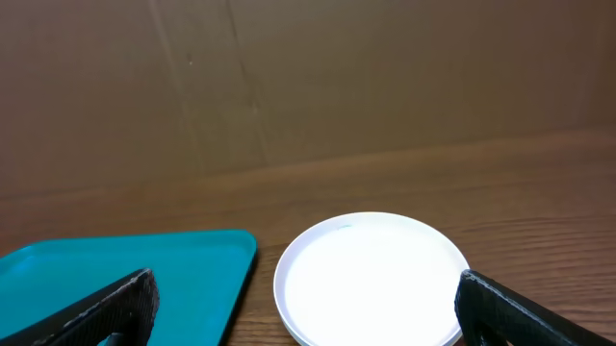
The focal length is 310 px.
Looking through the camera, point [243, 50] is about 565 millimetres away.
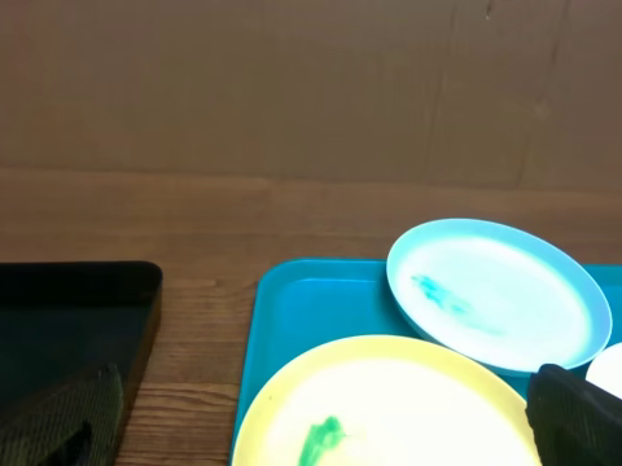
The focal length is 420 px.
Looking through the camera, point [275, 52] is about 545 millimetres away.
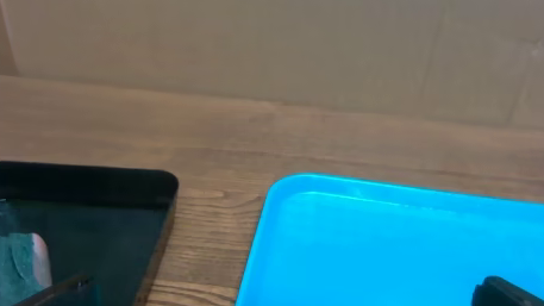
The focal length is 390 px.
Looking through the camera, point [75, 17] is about 603 millimetres away.
